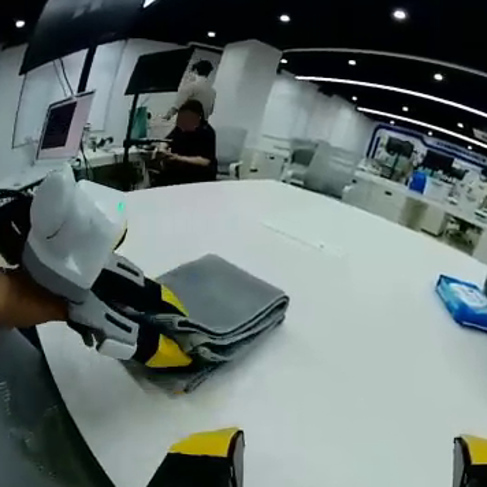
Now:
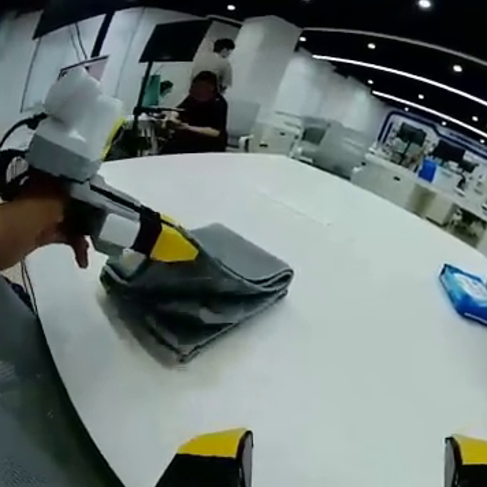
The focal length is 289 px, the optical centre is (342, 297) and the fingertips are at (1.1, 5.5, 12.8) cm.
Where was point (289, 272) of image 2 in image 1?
[285, 299]
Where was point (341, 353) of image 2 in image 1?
[341, 373]
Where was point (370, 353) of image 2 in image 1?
[369, 370]
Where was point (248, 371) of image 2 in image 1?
[250, 396]
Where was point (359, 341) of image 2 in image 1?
[358, 359]
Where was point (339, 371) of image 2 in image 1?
[340, 390]
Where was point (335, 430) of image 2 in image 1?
[337, 445]
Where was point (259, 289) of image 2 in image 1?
[255, 320]
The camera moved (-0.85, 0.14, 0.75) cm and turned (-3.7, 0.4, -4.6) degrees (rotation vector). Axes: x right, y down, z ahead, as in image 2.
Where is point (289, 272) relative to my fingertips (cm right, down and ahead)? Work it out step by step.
Match in image 1: (285, 299)
Lens distortion: small
Without the rotation = (285, 299) rotated by (3.7, -0.4, 4.6) degrees = (284, 276)
Disparity in x = 284 - 289 = -5 px, too small to triangulate
Depth by eye ≈ 35.6 cm
Right of the camera = (x - centre x) × depth / focal length = (289 - 342) × 35.6 / 289 = -6.5 cm
Down from the camera = (y - centre y) × depth / focal length = (272 - 297) × 35.6 / 289 = -3.1 cm
Offset = (right, down, depth) - fingertips = (-6.5, -3.1, 35.6) - (1.1, 5.5, 12.8) = (-7.6, -8.6, 22.8) cm
If I closed now, would that point be between the fingertips? no
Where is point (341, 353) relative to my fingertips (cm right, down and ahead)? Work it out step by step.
Match in image 1: (341, 373)
Lens distortion: small
Without the rotation = (341, 373) rotated by (3.7, -0.4, 4.6) degrees = (334, 353)
Disparity in x = 334 - 341 = -7 px, too small to triangulate
Depth by eye ≈ 33.1 cm
Right of the camera = (x - centre x) × depth / focal length = (341 - 342) × 33.1 / 289 = -0.1 cm
Down from the camera = (y - centre y) × depth / focal length = (353 - 297) × 33.1 / 289 = 6.4 cm
Offset = (right, down, depth) - fingertips = (-0.1, 6.4, 33.1) - (1.1, 5.5, 12.8) = (-1.2, 0.9, 20.3) cm
If I closed now, would that point be between the fingertips? no
